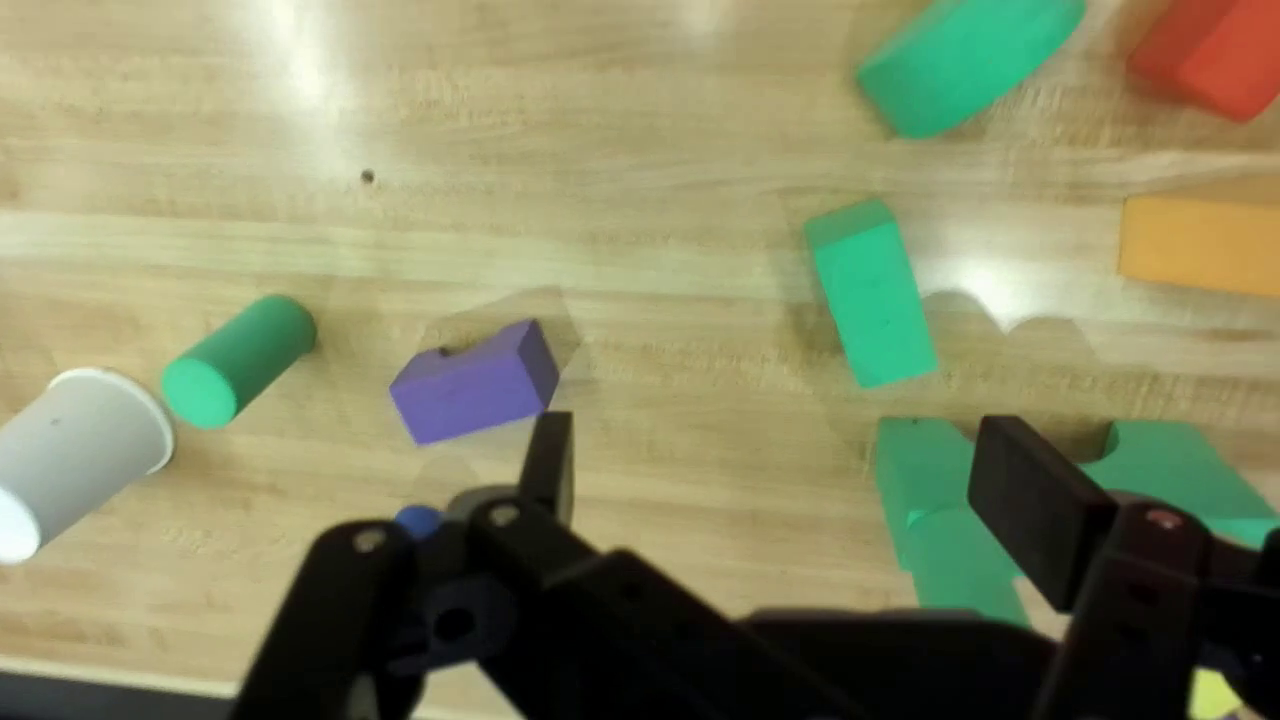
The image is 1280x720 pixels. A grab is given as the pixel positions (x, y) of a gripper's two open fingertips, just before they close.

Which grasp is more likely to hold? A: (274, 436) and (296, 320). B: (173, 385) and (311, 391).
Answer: B

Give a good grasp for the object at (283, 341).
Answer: [[188, 320], [278, 407]]

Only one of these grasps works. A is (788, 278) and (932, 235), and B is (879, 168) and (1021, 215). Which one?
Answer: A

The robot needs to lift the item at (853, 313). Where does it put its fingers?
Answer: [[805, 305], [929, 262]]

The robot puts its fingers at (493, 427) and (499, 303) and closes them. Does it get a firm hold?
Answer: Yes

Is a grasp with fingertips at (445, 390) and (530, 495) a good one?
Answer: No

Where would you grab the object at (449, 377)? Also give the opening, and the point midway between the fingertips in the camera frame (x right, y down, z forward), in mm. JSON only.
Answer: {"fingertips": [[432, 312], [510, 433]], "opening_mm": 81, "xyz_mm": [-90, 8, 396]}

